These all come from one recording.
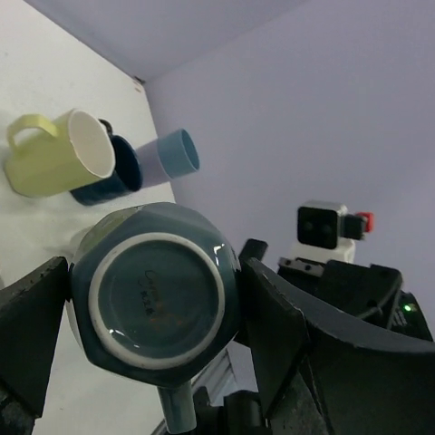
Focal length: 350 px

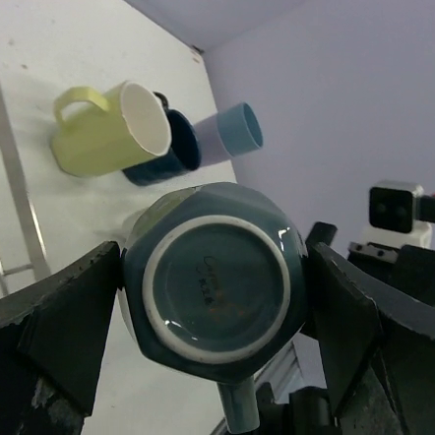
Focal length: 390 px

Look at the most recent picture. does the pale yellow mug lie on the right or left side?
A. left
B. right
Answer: A.
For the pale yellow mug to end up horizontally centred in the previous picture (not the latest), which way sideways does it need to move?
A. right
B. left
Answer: A.
